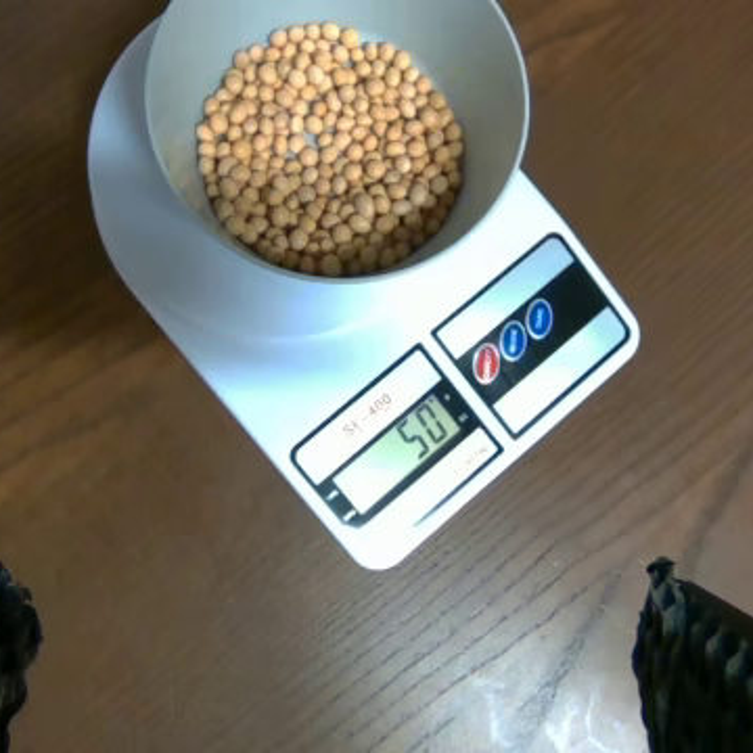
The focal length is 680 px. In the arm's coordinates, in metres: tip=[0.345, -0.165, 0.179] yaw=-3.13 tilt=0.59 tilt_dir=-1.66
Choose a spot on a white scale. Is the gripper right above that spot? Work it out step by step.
White scale: at (394, 379)
Where the gripper would land: (308, 521)
Error right in the image ~ 0.032 m
Error up in the image ~ 0.056 m
Image right, in the arm's axes = (cos(yaw), sin(yaw)) = (cos(-3.13), sin(-3.13)) = (-1.000, -0.012)
Image up, in the arm's axes = (-sin(yaw), cos(yaw)) = (0.012, -1.000)
Move = error right * image right + error up * image up = 0.032 * (-1.000, -0.012) + 0.056 * (0.012, -1.000) = (-0.031, -0.056) m
New position = tip + move = (0.345, -0.165) + (-0.031, -0.056) = (0.314, -0.221) m
Length of the move = sqrt((-0.031)**2 + (-0.056)**2) = 0.064 m
Lined up (within 0.02 m)? 0.064 >= 0.02, so no
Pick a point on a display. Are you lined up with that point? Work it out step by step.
Display: at (413, 440)
Where the gripper would land: (308, 521)
Error right in the image ~ 0.039 m
Error up in the image ~ 0.033 m
Image right, in the arm's axes = (cos(yaw), sin(yaw)) = (cos(-3.13), sin(-3.13)) = (-1.000, -0.012)
Image up, in the arm's axes = (-sin(yaw), cos(yaw)) = (0.012, -1.000)
Move = error right * image right + error up * image up = 0.039 * (-1.000, -0.012) + 0.033 * (0.012, -1.000) = (-0.039, -0.033) m
New position = tip + move = (0.345, -0.165) + (-0.039, -0.033) = (0.306, -0.198) m
Length of the move = sqrt((-0.039)**2 + (-0.033)**2) = 0.051 m
Lined up (within 0.02 m)? 0.051 >= 0.02, so no
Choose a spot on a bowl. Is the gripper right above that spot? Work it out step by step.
Bowl: at (454, 34)
Where the gripper would land: (308, 521)
Error right in the image ~ 0.045 m
Error up in the image ~ 0.168 m
Image right, in the arm's axes = (cos(yaw), sin(yaw)) = (cos(-3.13), sin(-3.13)) = (-1.000, -0.012)
Image up, in the arm's axes = (-sin(yaw), cos(yaw)) = (0.012, -1.000)
Move = error right * image right + error up * image up = 0.045 * (-1.000, -0.012) + 0.168 * (0.012, -1.000) = (-0.043, -0.169) m
New position = tip + move = (0.345, -0.165) + (-0.043, -0.169) = (0.302, -0.334) m
Length of the move = sqrt((-0.043)**2 + (-0.169)**2) = 0.174 m
Lined up (within 0.02 m)? 0.174 >= 0.02, so no
